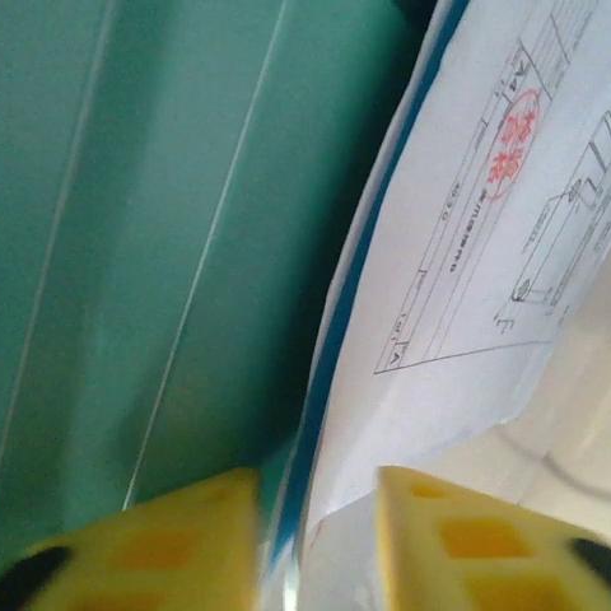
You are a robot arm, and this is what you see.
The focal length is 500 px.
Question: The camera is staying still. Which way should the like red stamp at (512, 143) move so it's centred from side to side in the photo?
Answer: left

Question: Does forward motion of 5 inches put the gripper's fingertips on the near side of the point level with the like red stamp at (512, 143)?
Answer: no

